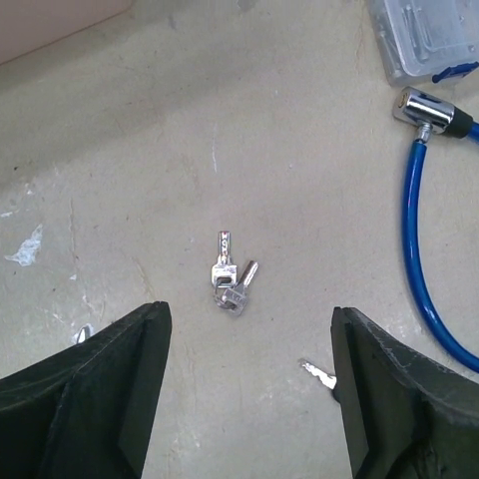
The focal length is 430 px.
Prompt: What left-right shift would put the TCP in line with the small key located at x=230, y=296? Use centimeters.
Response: left 2.3 cm

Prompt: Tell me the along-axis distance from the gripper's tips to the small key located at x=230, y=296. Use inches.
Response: 3.8 in

